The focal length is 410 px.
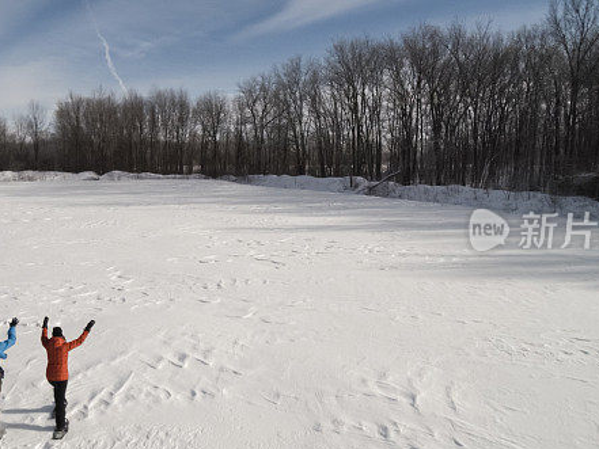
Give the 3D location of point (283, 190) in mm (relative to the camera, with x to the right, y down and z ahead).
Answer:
(-1492, -2646, 32265)

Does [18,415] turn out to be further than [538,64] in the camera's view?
No

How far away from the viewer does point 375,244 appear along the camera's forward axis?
1163 centimetres

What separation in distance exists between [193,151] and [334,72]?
75.8ft

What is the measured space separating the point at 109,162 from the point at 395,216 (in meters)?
44.6

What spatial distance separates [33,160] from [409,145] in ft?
150

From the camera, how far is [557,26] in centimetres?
2826

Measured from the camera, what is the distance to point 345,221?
16130 mm

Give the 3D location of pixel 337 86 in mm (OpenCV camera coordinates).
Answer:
(3377, -13714, 42186)

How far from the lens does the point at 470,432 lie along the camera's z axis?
11.7 ft

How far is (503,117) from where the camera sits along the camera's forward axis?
3584cm

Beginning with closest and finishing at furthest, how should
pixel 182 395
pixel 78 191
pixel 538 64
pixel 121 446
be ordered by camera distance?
pixel 121 446
pixel 182 395
pixel 78 191
pixel 538 64

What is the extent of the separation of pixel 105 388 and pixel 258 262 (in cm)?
553

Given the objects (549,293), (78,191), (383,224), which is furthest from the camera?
(78,191)

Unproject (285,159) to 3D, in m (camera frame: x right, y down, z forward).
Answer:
(-1.93, -7.59, 48.38)

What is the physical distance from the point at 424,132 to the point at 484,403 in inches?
1394

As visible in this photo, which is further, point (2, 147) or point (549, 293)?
point (2, 147)

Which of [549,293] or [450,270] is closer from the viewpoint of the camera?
[549,293]

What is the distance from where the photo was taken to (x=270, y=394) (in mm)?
3898

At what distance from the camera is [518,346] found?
536 cm

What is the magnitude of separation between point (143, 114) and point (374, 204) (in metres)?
41.3

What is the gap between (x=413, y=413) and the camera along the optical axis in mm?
3756

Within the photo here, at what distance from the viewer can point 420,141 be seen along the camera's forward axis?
37051 millimetres
